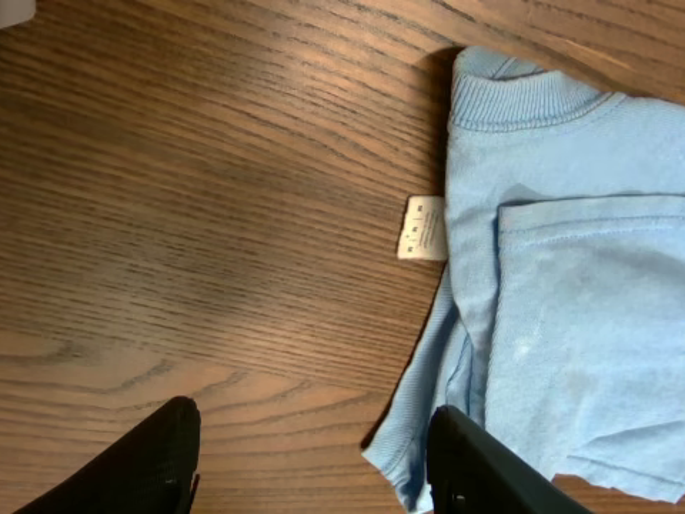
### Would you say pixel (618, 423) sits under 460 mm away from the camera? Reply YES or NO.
YES

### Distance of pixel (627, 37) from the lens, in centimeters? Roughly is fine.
17 cm

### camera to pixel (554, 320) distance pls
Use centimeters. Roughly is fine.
19 cm

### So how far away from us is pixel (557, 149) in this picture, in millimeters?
172 mm

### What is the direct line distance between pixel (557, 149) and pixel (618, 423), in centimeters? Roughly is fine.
15 cm

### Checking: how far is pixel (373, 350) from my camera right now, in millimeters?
209 mm

